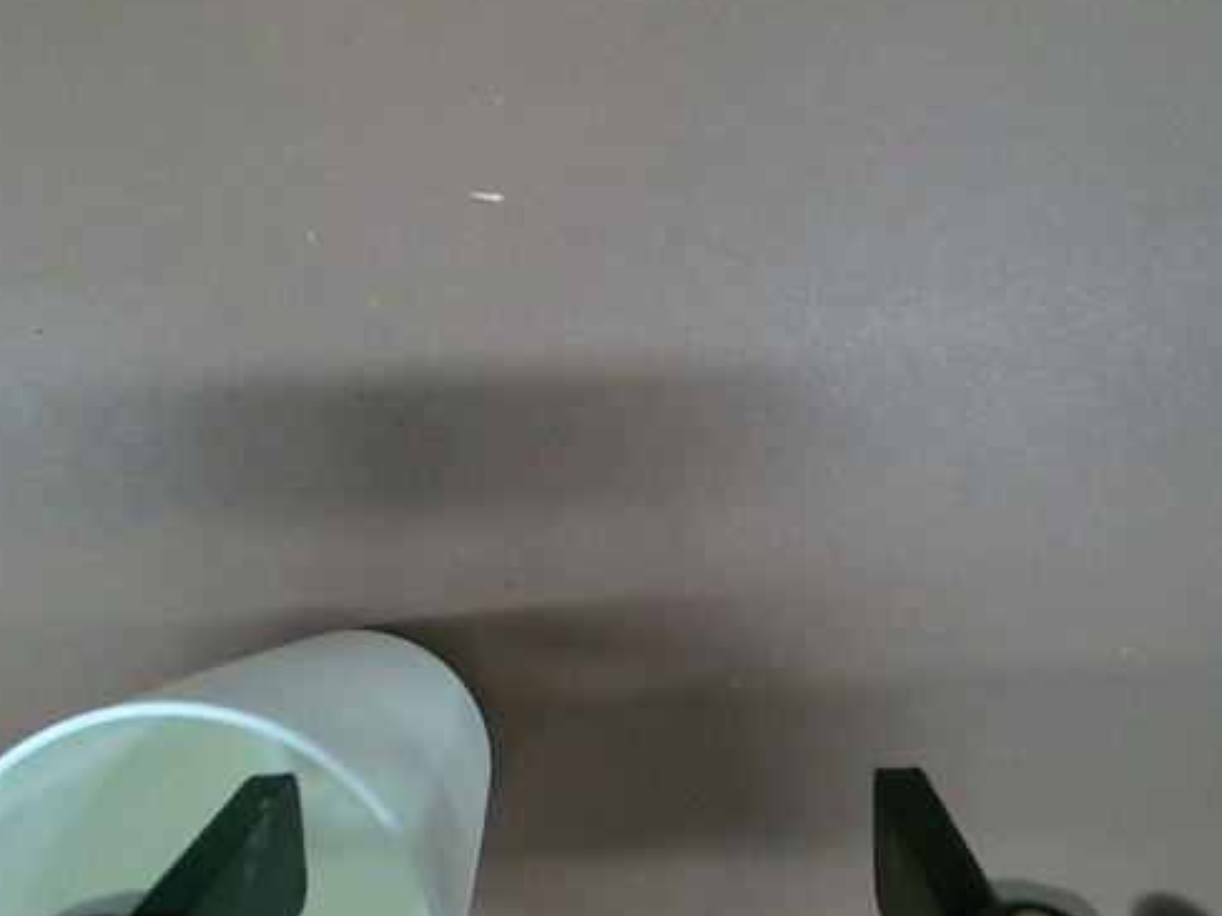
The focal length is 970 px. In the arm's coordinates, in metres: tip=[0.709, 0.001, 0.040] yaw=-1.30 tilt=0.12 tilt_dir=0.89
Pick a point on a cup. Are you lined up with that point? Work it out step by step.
Cup: pixel (79, 816)
Going straight down, the gripper lands at: (612, 706)
Gap right in the image ≈ -0.085 m
Gap up in the image ≈ -0.003 m
Image right, in the arm's axes = (cos(yaw), sin(yaw)) = (cos(-1.30), sin(-1.30)) = (0.267, -0.964)
Image up, in the arm's axes = (-sin(yaw), cos(yaw)) = (0.964, 0.267)
Move = gap right × image right + gap up × image up = -0.085 × (0.267, -0.964) + (-0.003) × (0.964, 0.267) = (-0.026, 0.081) m
Target = tip + move = (0.709, 0.001) + (-0.026, 0.081) = (0.683, 0.082) m
Length of the move = √((-0.026)² + 0.081²) = 0.085 m
Lined up (within 0.02 m)? 0.085 ≥ 0.02, so no
